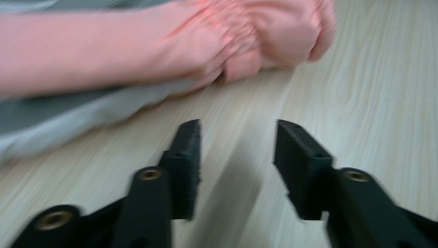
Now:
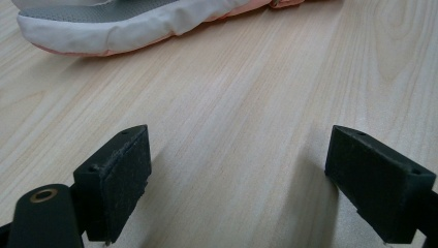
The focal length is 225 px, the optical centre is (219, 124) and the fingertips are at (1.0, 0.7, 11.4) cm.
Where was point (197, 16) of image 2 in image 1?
[126, 110]
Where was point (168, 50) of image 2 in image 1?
[96, 140]
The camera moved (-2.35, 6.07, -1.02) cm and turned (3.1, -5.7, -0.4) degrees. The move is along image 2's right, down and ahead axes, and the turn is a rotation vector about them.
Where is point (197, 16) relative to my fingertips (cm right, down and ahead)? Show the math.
In image 1: (126, 110)
Lens distortion: small
Without the rotation = (126, 110) rotated by (-3.1, 5.7, 0.4) degrees = (151, 122)
Parallax in y = 122 − 16 = 106 px
Pixels from centre = 122 − 124 = -2 px
Depth = (focal length × move down − pixels from centre × move ahead) ÷ parallax = (225 × 6.07 − (-2) × (-1.02)) ÷ 106 = (1365.75 − 2.04) ÷ 106 = 1363.71 ÷ 106 = 12.9 cm
Right of the camera = (x − centre x) × depth ÷ focal length = (197 − 219) × 12.9 ÷ 225 = -1.3 cm
Down from the camera = (y − centre y) × depth ÷ focal length = (16 − 124) × 12.9 ÷ 225 = -6.2 cm
From the fingertips = (right, down, depth) − fingertips = (-1.3, -6.2, 12.9) − (1.0, 0.7, 11.4) = (-2.3, -6.9, 1.5) cm
Is that point where the fingertips would close? no
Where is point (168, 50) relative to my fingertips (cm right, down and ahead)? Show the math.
In image 1: (96, 140)
Lens distortion: small
Without the rotation = (96, 140) rotated by (-3.1, 5.7, 0.4) degrees = (123, 151)
Parallax in y = 151 − 50 = 101 px
Pixels from centre = 151 − 124 = 27 px
Depth = (focal length × move down − pixels from centre × move ahead) ÷ parallax = (225 × 6.07 − 27 × (-1.02)) ÷ 101 = (1365.75 − (-27.54)) ÷ 101 = 1393.29 ÷ 101 = 13.8 cm
Right of the camera = (x − centre x) × depth ÷ focal length = (168 − 219) × 13.8 ÷ 225 = -3.1 cm
Down from the camera = (y − centre y) × depth ÷ focal length = (50 − 124) × 13.8 ÷ 225 = -4.5 cm
From the fingertips = (right, down, depth) − fingertips = (-3.1, -4.5, 13.8) − (1.0, 0.7, 11.4) = (-4.1, -5.2, 2.4) cm
Is that point where the fingertips would close? no
